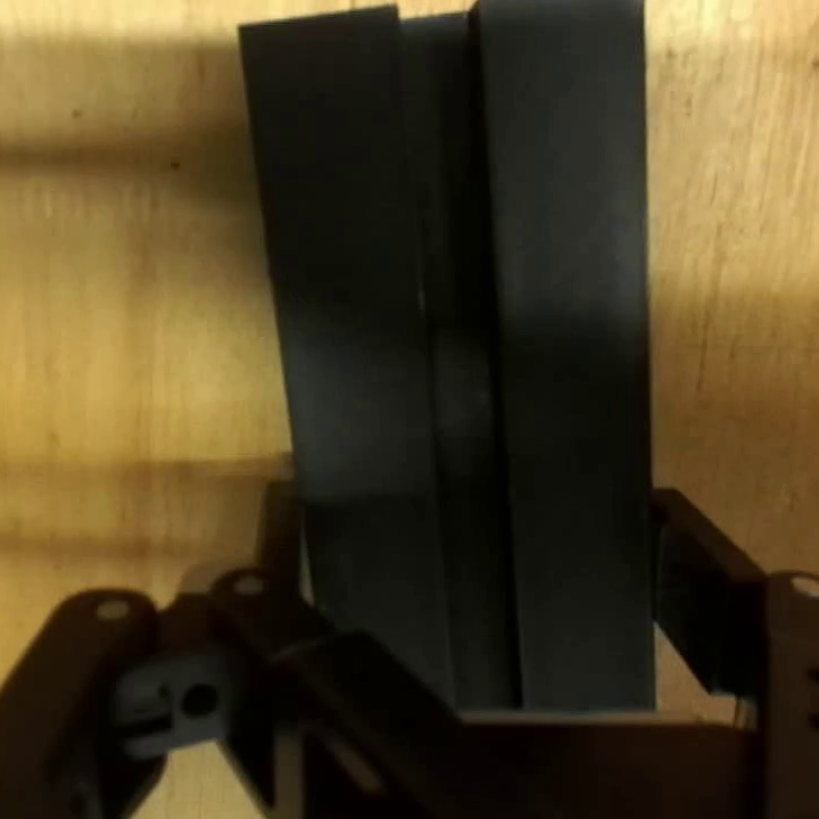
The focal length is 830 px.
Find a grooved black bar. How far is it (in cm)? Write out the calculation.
Location: (561, 47)
Endpoints: (498, 356), (647, 350)
Span in pixels = sqrt((647 - 498)**2 + (356 - 350)**2) = 149 px
True span ~ 2.5 cm
Depth = focal length * true span / span in pixels = 830 * 2.5 / 149 = 13.9 cm
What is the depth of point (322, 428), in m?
0.149
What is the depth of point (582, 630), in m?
0.161
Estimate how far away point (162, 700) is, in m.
0.113
